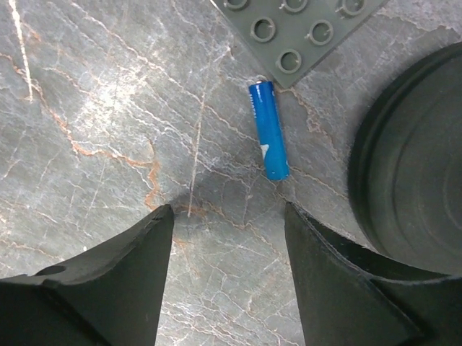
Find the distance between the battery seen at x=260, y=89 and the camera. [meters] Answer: approx. 0.131m
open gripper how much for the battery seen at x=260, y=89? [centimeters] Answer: approx. 1.0cm
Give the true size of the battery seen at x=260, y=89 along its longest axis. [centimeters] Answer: approx. 4.4cm
